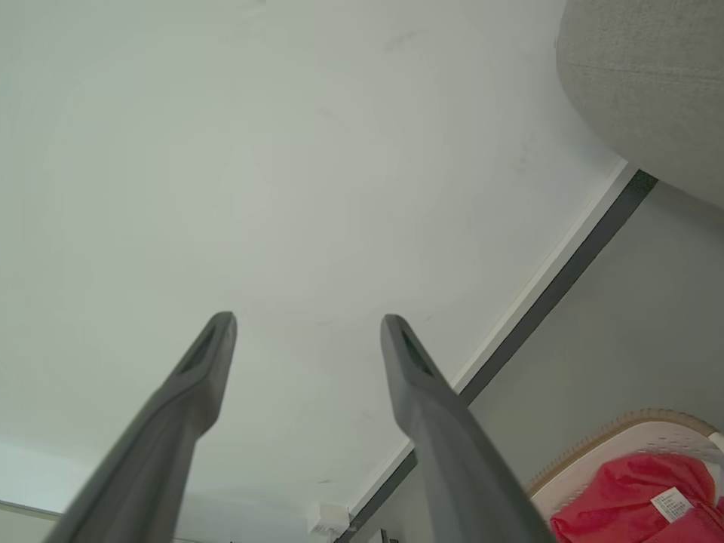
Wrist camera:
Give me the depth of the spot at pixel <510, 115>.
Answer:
52.0 cm from the camera.
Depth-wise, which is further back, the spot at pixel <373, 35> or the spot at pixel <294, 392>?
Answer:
the spot at pixel <294, 392>
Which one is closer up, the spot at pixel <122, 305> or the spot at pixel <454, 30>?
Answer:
It looks like the spot at pixel <454, 30> is nearer.
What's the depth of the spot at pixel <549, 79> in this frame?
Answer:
Close to 50.3 cm.
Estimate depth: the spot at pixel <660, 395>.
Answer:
Its depth is about 48.5 cm.
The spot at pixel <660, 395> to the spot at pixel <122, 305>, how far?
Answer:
Looks like 79.4 cm.
